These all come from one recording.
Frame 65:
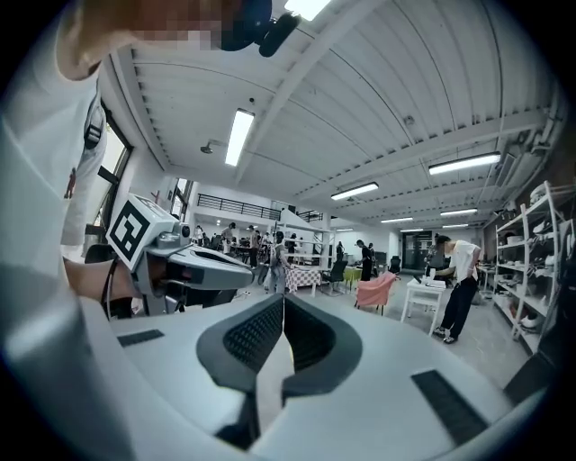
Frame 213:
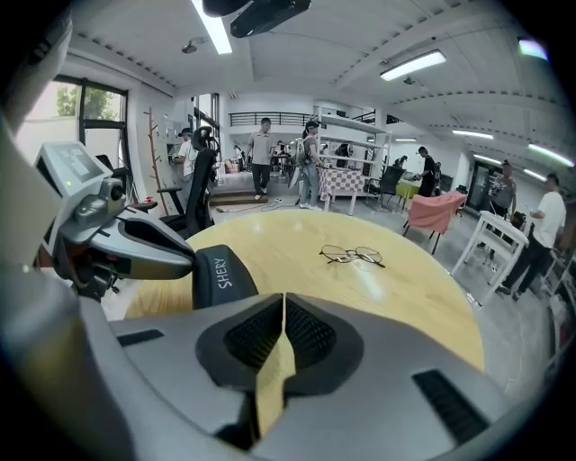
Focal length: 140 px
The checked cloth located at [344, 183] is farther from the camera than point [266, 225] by 162cm.
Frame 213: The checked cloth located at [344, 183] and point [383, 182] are 113cm apart.
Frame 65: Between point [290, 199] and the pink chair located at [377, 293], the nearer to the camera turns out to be the pink chair located at [377, 293].
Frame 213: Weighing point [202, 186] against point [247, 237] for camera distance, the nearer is point [247, 237].
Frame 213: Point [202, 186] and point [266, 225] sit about 80cm from each other.
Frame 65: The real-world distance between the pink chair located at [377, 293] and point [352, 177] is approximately 227cm.
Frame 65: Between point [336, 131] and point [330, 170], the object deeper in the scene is point [330, 170].
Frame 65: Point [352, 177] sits 251cm from the camera.
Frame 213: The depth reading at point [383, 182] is 230cm.
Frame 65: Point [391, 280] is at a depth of 202cm.
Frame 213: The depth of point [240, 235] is 31cm.
